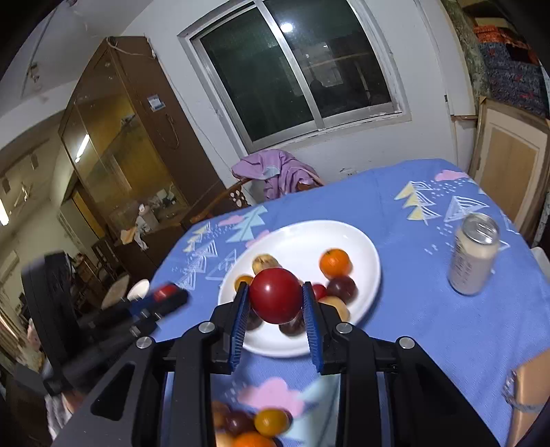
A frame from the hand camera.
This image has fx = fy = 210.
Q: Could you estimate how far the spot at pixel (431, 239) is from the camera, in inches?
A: Looks like 11.1 inches.
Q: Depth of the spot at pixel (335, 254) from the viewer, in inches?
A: Roughly 11.6 inches.
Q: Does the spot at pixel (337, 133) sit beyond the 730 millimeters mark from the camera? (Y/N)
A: Y
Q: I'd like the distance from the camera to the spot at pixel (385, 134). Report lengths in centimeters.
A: Somewhere near 106.7 centimeters.
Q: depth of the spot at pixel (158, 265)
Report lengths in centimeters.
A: It's about 143.5 centimeters away.
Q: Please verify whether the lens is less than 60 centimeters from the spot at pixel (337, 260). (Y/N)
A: Y
